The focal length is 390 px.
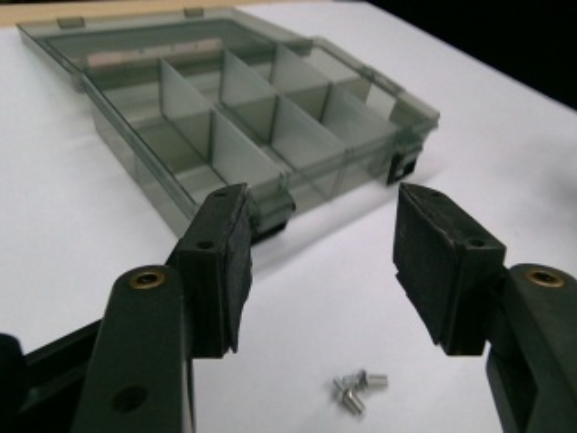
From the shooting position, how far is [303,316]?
18.8 cm

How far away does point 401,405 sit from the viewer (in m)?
0.166

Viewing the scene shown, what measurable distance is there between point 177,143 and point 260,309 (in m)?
0.107

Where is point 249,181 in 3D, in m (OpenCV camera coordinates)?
(-0.021, -0.020, 0.219)

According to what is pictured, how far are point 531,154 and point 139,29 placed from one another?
376 millimetres

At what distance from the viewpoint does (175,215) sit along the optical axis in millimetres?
195

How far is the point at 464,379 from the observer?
18.0cm

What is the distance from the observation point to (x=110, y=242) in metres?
0.197

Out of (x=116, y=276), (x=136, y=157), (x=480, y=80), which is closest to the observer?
(x=116, y=276)

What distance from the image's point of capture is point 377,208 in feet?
0.835

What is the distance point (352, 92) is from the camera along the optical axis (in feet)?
0.969

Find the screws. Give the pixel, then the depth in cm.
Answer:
(356,386), 16.7 cm

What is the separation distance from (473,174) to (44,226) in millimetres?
293

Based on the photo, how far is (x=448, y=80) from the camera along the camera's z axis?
43.6cm

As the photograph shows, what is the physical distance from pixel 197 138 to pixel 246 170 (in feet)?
0.123

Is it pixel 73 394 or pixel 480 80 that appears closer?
pixel 73 394

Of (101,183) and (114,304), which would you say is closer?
(114,304)

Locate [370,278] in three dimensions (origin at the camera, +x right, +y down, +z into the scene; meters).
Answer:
(0.045, 0.034, 0.212)
